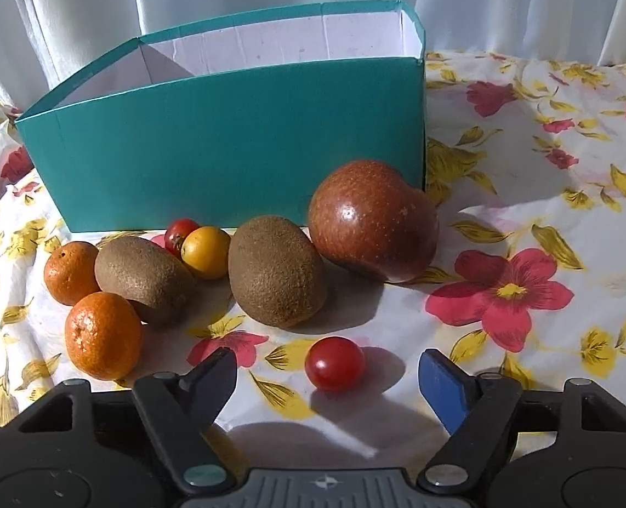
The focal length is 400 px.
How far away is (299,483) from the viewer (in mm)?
55

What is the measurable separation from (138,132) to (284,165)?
92mm

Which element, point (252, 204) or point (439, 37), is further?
point (439, 37)

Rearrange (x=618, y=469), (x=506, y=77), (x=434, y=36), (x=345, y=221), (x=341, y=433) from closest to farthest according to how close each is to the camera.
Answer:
(x=618, y=469) < (x=341, y=433) < (x=345, y=221) < (x=506, y=77) < (x=434, y=36)

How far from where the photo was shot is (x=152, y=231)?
28.8 cm

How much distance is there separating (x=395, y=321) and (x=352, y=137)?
9.9cm

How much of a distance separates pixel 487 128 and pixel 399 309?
0.715 ft

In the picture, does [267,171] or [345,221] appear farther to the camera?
[267,171]

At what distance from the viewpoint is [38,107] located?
0.260 metres

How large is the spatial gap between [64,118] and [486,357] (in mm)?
287

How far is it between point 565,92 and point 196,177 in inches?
16.36

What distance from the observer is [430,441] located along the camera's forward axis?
0.507 ft

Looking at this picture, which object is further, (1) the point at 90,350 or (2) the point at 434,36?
(2) the point at 434,36

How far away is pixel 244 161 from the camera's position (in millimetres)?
232

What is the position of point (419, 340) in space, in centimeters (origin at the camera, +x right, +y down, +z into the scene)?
(5.1, 4.2, 19.2)

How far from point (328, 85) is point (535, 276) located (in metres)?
0.155

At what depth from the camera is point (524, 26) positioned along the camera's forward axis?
1.460ft

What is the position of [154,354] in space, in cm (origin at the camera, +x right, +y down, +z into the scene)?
(-8.5, 5.4, 20.3)

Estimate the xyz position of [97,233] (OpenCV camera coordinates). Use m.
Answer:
(-0.174, -0.017, 0.298)

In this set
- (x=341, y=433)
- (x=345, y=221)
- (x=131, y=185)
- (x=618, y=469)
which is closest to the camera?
(x=618, y=469)

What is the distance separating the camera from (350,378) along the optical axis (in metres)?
0.168

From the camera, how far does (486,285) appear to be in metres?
0.210

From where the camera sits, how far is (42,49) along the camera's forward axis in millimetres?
443
